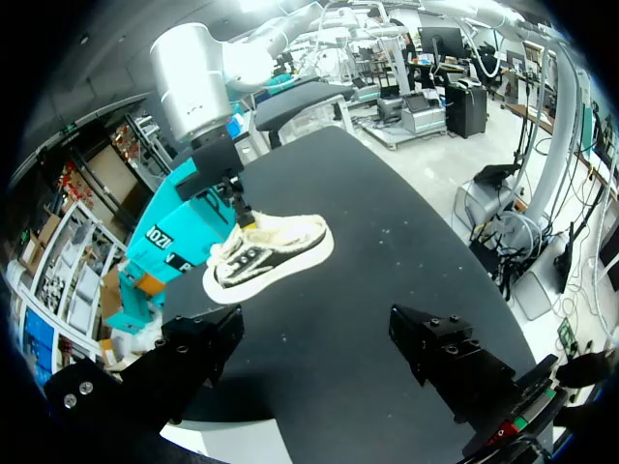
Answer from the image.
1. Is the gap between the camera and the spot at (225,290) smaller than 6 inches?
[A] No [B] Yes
[A]
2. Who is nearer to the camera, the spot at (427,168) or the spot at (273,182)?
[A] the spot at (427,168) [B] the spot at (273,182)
[B]
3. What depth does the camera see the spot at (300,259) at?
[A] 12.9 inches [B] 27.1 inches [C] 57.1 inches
[A]
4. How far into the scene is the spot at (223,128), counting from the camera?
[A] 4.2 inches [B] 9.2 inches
[B]
